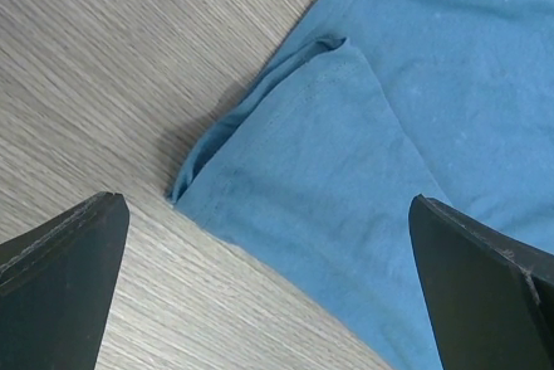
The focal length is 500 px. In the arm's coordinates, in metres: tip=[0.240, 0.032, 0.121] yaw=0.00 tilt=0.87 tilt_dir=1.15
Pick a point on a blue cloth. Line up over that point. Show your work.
Blue cloth: at (485, 67)
Where the gripper would land: (185, 162)
Error right in the image ≈ 0.208 m
Error up in the image ≈ 0.048 m
Image right, in the arm's axes = (cos(yaw), sin(yaw)) = (cos(0.00), sin(0.00)) = (1.000, 0.000)
Image up, in the arm's axes = (-sin(yaw), cos(yaw)) = (0.000, 1.000)
Move = error right · image right + error up · image up = 0.208 · (1.000, 0.000) + 0.048 · (0.000, 1.000) = (0.208, 0.048) m
Goal = tip + move = (0.240, 0.032) + (0.208, 0.048) = (0.448, 0.080) m
Distance to move = √(0.208² + 0.048²) = 0.213 m
Lined up before the move (within 0.02 m)? 0.213 ≥ 0.02, so no
